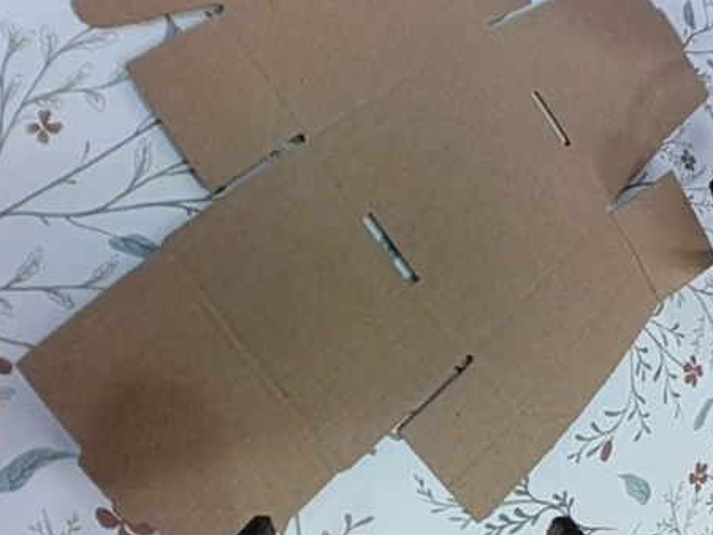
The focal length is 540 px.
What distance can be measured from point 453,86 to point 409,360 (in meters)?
0.115

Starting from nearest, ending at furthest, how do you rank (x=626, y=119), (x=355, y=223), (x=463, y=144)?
1. (x=355, y=223)
2. (x=463, y=144)
3. (x=626, y=119)

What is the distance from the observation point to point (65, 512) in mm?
148

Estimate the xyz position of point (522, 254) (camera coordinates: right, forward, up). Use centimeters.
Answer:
(6.9, 21.8, 0.6)

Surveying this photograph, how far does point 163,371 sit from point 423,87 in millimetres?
147

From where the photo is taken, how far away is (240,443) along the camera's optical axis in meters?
0.171

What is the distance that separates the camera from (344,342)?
0.615ft

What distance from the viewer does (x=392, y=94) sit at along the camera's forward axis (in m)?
0.206

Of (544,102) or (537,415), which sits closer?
(537,415)

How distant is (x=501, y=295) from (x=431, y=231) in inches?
1.55

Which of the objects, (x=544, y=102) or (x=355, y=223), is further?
(x=544, y=102)

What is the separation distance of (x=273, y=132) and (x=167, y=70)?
0.046 meters

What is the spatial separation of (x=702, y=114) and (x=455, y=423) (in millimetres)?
254

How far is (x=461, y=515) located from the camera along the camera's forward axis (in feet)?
0.641

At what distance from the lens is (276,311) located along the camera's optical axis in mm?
181

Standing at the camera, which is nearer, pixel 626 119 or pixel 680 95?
pixel 626 119

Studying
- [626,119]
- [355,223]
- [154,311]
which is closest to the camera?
[154,311]

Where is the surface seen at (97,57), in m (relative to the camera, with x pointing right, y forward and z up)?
(-0.094, 0.169, 0.074)

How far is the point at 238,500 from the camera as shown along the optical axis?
16.8cm

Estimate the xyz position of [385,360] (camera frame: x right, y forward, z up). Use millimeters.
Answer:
(10, 192, -33)

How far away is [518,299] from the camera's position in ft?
0.705

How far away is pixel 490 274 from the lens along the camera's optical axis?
0.211 m

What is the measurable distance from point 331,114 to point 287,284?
66 mm
